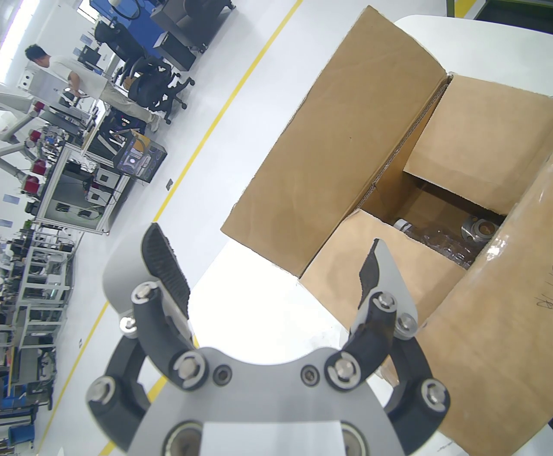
Q: whats closer to the camera pixel column 328, row 410 or pixel column 147, row 154
Format: JSON
A: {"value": "pixel column 328, row 410"}
Q: whats closer to the camera pixel column 278, row 100 or pixel column 131, row 386
Format: JSON
A: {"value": "pixel column 131, row 386"}
Q: whats closer to the camera pixel column 228, row 252 or pixel column 242, row 74
Format: JSON
A: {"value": "pixel column 228, row 252"}
Q: What's the distance to pixel column 61, row 144 from the camera position in metres? Format: JSON
A: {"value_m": 2.19}
Q: Straight-line distance, pixel column 228, row 252 to pixel column 278, row 100 in metres? Format: JSON
A: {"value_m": 1.42}
